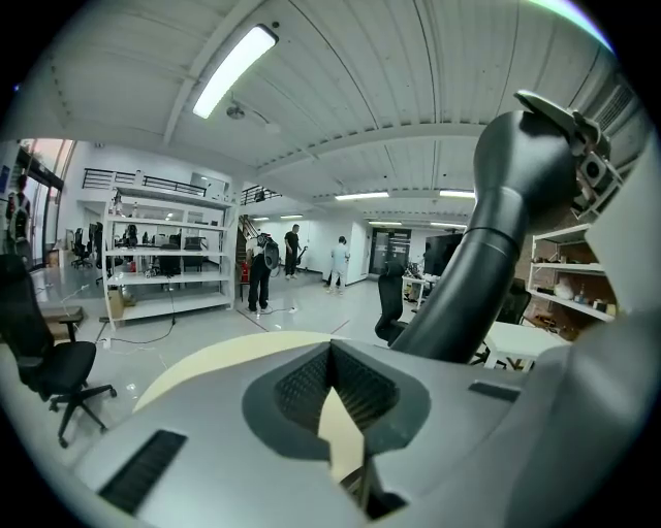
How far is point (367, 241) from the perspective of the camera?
5.635 m

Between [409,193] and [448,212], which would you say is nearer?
[409,193]

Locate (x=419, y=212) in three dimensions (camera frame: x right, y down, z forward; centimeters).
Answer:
(294.4, -171.6, 462.6)

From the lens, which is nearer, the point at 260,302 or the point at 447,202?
the point at 260,302

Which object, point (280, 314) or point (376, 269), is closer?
point (280, 314)

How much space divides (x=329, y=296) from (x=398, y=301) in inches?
100.17

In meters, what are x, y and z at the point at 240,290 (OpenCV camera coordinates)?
(-1.978, 0.562, 3.133)

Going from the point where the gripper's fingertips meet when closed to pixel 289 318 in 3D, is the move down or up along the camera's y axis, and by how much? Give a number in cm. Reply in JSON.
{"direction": "down", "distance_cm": 87.1}

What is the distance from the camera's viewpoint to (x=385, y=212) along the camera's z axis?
5.014 metres

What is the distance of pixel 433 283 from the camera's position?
365.1 centimetres

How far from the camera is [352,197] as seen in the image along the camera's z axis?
3305mm

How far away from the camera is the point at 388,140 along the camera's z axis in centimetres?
164.9

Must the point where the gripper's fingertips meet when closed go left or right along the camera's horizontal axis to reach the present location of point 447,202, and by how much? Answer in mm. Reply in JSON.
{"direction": "right", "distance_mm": 3163}

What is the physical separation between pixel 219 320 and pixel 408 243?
5.450 meters

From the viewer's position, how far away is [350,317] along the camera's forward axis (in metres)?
2.946

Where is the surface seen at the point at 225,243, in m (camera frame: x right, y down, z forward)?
(-2.002, -0.400, 2.657)

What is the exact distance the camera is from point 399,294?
175.2cm

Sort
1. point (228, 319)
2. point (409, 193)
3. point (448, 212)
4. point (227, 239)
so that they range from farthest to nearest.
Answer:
point (448, 212)
point (409, 193)
point (227, 239)
point (228, 319)

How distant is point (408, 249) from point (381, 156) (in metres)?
3.442

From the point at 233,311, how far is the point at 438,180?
470.5 cm

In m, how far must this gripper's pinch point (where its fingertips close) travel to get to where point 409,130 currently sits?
2.421

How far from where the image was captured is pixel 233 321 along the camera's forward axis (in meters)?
2.141

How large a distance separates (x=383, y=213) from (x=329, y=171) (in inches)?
105.09

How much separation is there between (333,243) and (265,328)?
384.0 centimetres

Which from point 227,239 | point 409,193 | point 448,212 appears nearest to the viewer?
point 227,239

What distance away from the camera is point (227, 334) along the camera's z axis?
5.823 ft

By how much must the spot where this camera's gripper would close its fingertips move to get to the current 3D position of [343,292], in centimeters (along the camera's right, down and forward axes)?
(37.5, 77.4, 450.4)
